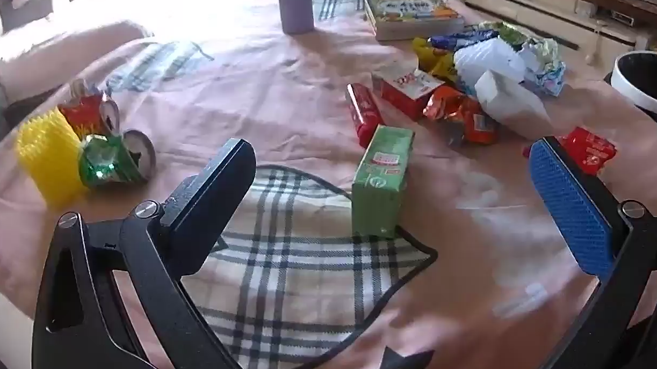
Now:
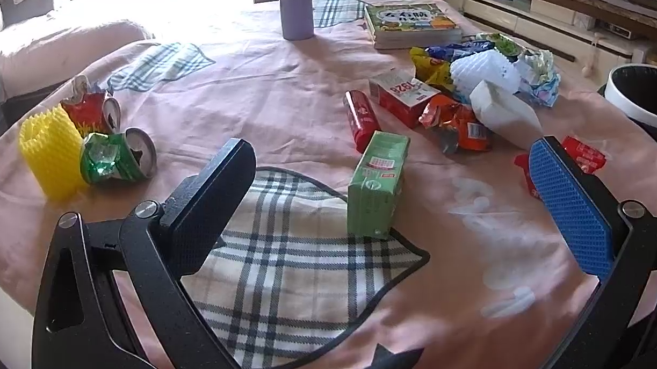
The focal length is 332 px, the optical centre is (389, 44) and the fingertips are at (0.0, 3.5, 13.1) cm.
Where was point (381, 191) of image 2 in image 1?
[386, 188]
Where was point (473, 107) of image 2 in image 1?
[479, 98]
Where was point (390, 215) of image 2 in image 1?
[395, 213]
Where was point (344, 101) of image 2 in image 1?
[346, 94]
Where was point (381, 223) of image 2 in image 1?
[387, 221]
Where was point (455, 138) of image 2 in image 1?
[461, 130]
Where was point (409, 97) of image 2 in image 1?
[413, 89]
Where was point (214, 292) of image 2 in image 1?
[216, 296]
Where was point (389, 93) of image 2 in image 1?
[392, 85]
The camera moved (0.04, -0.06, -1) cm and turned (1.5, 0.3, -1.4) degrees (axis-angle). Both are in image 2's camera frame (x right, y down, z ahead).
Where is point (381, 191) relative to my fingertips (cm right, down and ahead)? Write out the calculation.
Same point in image 1: (386, 188)
Lens distortion: small
Without the rotation = (386, 188) rotated by (-1.5, -0.3, 1.4) degrees = (381, 198)
Disparity in y = 198 - 191 = 7 px, too small to triangulate
Estimated depth ~ 20.3 cm
Right of the camera ~ -0.5 cm
Down from the camera ~ 9.6 cm
From the fingertips = (right, down, depth) - fingertips = (-0.5, 9.6, 20.3) - (0.0, 3.5, 13.1) = (-0.5, 6.1, 7.2) cm
Would the fingertips close on that exact spot? no
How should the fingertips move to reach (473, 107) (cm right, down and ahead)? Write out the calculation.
Same point in image 1: (479, 98)
Lens distortion: small
Without the rotation = (479, 98) rotated by (-1.5, -0.3, 1.4) degrees = (476, 109)
Disparity in x = 476 - 473 = 3 px, too small to triangulate
Estimated depth ~ 31.8 cm
Right of the camera ~ 8.3 cm
Down from the camera ~ 6.2 cm
From the fingertips = (right, down, depth) - fingertips = (8.3, 6.2, 31.8) - (0.0, 3.5, 13.1) = (8.3, 2.7, 18.7) cm
Would the fingertips close on that exact spot? no
